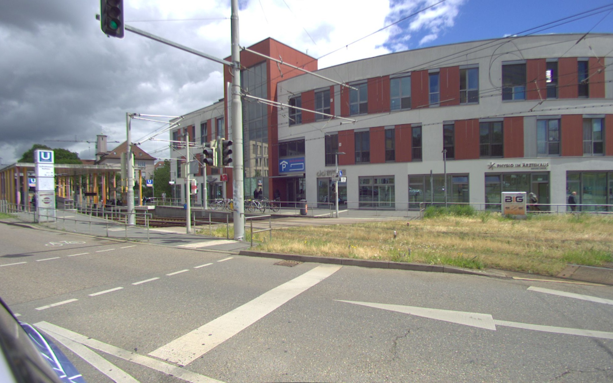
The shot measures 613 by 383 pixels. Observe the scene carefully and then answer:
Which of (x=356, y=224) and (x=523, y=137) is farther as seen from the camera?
(x=523, y=137)

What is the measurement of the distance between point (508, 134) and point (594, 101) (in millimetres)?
6099

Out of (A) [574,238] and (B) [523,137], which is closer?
(A) [574,238]

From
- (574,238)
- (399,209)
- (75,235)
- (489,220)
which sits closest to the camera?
(574,238)

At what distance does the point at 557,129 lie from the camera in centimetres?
2269

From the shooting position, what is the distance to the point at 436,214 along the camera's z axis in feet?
58.8

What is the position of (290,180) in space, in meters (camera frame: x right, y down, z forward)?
(-1.21, -1.00, 33.18)

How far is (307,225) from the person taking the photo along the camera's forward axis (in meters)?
16.0

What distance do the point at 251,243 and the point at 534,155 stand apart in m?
22.6

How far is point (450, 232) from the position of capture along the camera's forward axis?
11844 millimetres

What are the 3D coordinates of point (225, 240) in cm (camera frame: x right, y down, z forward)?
(-264, 167, 1101)

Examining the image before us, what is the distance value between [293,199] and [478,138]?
55.1 feet

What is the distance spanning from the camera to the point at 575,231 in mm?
11493

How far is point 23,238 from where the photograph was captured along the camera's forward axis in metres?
12.2

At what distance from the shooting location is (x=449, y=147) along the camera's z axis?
24116 millimetres

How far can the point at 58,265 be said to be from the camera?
712cm

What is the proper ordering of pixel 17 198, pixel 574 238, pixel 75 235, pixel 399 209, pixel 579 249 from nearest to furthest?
pixel 579 249, pixel 574 238, pixel 75 235, pixel 399 209, pixel 17 198

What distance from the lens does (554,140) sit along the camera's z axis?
22.9 m

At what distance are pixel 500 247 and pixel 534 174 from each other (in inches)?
743

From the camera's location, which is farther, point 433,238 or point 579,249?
point 433,238

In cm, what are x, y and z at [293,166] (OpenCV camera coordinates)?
(-83, -225, 3061)

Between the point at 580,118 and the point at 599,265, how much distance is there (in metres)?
22.0

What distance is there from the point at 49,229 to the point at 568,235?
2207 cm
